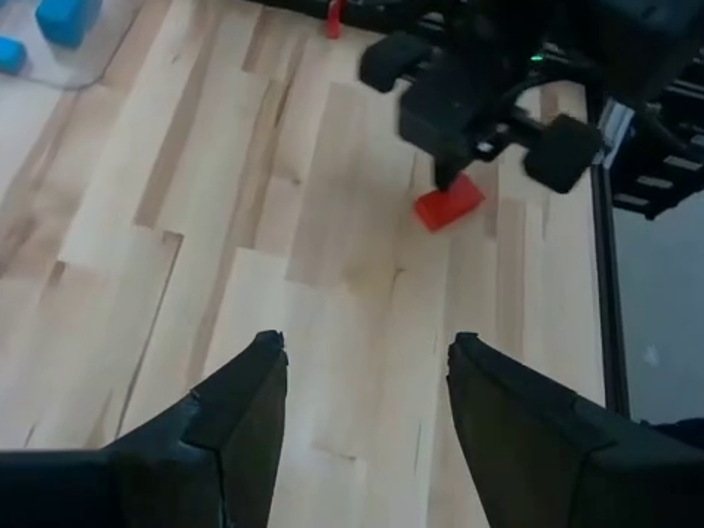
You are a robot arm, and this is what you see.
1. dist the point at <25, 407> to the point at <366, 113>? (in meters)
0.375
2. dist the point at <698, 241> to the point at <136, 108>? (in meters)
1.736
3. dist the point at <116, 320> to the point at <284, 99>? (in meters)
0.254
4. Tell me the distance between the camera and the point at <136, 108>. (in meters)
0.421
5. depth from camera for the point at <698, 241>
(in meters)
1.576
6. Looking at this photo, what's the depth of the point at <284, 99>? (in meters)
0.457
